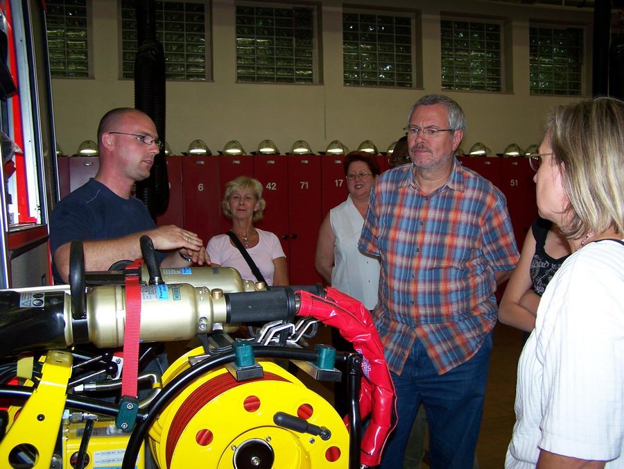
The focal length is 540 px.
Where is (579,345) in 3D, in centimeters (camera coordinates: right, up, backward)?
(45, -19, -91)

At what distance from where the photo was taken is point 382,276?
2373mm

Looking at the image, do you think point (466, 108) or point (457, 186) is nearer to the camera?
point (457, 186)

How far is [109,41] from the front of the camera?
28.2ft

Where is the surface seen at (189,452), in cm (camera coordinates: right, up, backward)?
(-23, -40, -100)

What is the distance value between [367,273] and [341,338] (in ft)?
1.33

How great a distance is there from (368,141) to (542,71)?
15.8ft

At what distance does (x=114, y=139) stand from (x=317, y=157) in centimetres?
579

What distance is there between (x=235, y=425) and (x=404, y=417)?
4.38ft

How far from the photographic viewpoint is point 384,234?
2318mm

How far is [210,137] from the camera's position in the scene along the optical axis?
900 centimetres

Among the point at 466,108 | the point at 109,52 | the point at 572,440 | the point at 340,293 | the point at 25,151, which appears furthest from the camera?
the point at 466,108

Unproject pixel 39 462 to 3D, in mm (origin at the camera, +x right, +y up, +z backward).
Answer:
(-518, -434, -1023)

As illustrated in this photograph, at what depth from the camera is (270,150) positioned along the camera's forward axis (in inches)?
308

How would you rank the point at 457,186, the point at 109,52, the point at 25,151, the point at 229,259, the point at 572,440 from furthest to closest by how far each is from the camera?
the point at 109,52, the point at 229,259, the point at 25,151, the point at 457,186, the point at 572,440

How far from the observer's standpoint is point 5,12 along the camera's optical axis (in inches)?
89.7

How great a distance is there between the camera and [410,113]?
94.7 inches

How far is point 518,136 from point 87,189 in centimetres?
985

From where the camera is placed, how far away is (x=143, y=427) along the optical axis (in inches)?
38.7

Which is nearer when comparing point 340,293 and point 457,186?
point 340,293

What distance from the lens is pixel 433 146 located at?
223cm

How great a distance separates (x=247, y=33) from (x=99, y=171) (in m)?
7.83
